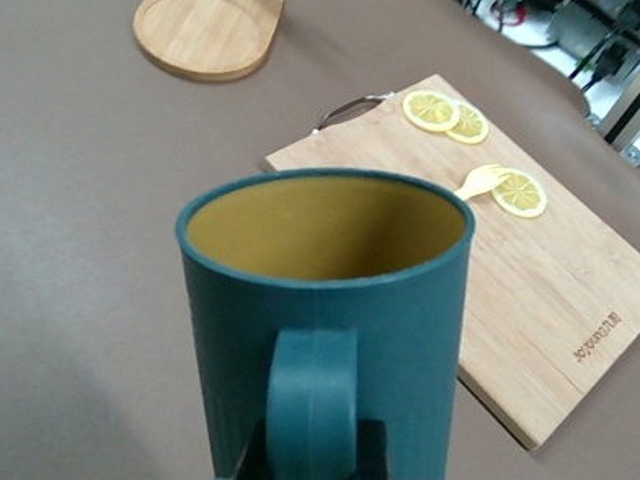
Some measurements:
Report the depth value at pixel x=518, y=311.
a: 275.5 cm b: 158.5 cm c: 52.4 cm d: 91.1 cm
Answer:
c
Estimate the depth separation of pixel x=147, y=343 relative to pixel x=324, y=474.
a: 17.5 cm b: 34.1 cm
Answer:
b
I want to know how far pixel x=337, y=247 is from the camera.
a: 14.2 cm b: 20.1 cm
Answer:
b
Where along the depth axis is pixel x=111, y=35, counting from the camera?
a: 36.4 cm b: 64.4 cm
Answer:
b
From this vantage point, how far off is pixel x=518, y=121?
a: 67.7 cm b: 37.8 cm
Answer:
a
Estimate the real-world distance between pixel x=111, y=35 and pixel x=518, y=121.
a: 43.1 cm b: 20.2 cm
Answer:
a
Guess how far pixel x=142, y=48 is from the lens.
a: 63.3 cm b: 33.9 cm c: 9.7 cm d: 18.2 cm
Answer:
a
